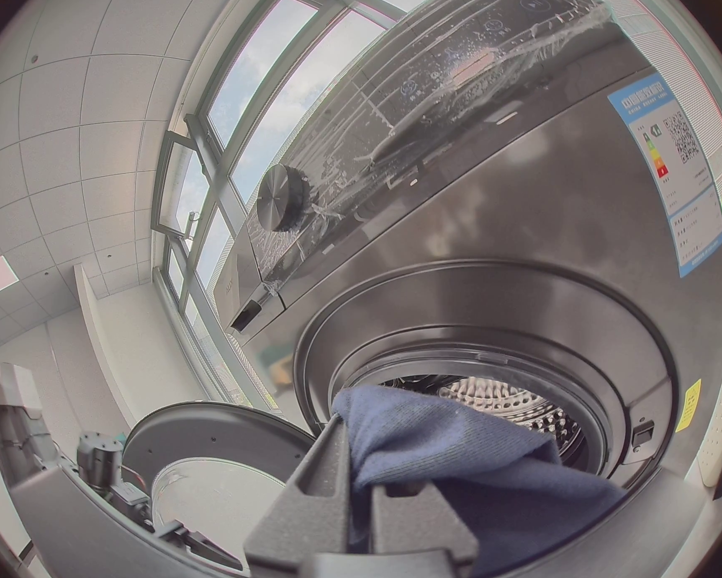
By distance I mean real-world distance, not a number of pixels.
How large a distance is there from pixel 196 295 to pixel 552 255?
10.028ft

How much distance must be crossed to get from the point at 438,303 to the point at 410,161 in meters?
0.095

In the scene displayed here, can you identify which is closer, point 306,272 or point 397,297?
point 397,297

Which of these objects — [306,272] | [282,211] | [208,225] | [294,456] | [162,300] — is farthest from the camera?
[162,300]

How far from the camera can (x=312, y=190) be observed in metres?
0.160

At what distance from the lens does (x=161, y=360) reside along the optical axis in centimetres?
250.7

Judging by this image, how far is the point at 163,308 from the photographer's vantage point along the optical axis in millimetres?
2884

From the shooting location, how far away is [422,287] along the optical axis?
0.150 m

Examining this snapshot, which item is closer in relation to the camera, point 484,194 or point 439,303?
point 484,194

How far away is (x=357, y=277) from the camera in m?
0.170

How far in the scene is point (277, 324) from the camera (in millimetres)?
253

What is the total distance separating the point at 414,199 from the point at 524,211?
64mm

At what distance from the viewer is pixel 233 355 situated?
222.6 cm

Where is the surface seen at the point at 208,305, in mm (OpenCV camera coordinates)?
(-1852, 184, 2287)

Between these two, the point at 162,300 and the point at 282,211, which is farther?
the point at 162,300

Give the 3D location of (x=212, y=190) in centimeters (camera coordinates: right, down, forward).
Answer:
(-112.5, -76.4, 137.3)

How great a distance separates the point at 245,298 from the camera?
0.259m

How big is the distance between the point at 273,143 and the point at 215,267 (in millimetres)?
1433

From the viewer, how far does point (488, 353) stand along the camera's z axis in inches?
5.46

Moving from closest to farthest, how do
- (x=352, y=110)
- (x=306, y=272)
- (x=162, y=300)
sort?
(x=352, y=110), (x=306, y=272), (x=162, y=300)

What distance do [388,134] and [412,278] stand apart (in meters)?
0.095

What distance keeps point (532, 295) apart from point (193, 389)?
4.094m

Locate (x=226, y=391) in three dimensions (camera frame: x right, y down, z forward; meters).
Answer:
(-2.112, 1.604, 2.834)
